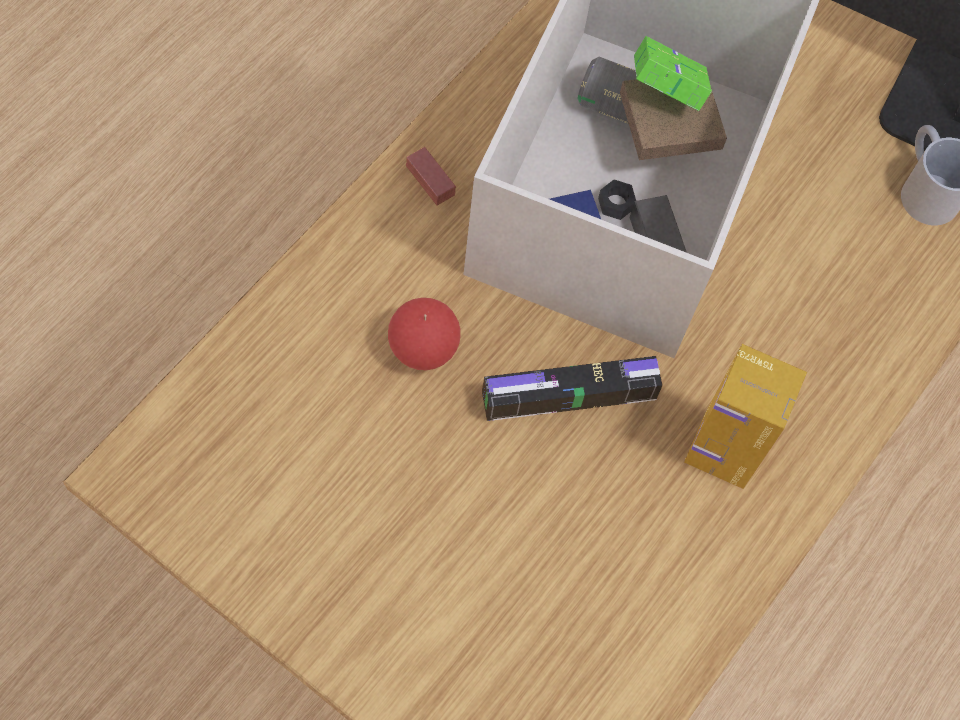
Query: Give the depth of the box at pixel x=571, y=388 relative to the camera. [m]
Result: 1.64 m
Query: Give the depth of the point at x=498, y=67 relative to the camera. [m]
Result: 1.85 m
Query: Give the depth of the point at x=938, y=79 relative to the camera. [m]
Result: 1.87 m
Query: Give the depth of the point at x=510, y=354 relative to the camera. [m]
Result: 1.70 m
Query: Give the depth of the point at x=305, y=125 relative to the camera. [m]
Result: 2.74 m
Query: Give the depth of the point at x=625, y=187 relative to the camera. [m]
Result: 1.77 m
Query: Work out how far the point at x=113, y=332 is from the camera's viewpoint. [m]
Result: 2.56 m
Query: Quick check: how far is the box at pixel x=571, y=388 from the point at x=113, y=332? [m]
Result: 1.17 m
